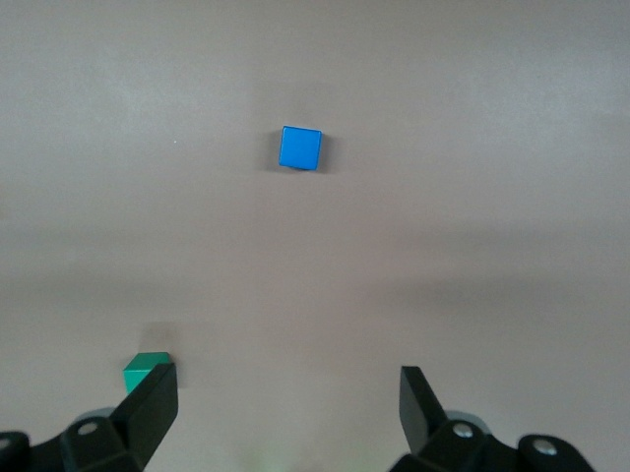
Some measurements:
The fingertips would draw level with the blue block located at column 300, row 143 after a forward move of 34.1 centimetres.
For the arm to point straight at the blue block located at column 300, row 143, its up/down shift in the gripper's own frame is 14.2 centimetres up.
